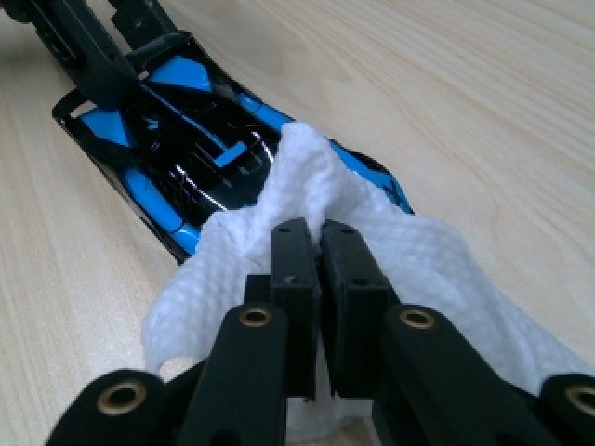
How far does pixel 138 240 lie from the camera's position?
15.4 centimetres

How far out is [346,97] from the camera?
190 mm

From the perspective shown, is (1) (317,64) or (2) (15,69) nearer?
(1) (317,64)

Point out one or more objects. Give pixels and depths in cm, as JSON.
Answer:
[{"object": "car", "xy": [175, 140], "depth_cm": 14.6}, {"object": "white wipe", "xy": [436, 270], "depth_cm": 9.3}]

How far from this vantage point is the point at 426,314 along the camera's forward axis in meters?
0.068

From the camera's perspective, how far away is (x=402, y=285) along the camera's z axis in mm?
89

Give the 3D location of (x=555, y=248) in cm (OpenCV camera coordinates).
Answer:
(8.3, 0.8, 13.6)

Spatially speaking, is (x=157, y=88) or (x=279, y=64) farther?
(x=279, y=64)

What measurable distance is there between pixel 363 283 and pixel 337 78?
15.1 cm

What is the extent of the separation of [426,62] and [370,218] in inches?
5.21

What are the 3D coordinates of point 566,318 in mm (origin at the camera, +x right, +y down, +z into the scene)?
(78, 28, 122)

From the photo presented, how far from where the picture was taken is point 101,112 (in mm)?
155

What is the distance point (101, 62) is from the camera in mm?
142

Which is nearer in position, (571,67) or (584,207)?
(584,207)

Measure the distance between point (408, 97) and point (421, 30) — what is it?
5.5 cm

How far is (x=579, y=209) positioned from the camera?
14.3 cm

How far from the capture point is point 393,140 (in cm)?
17.1

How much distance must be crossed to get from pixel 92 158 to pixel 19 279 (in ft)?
0.178
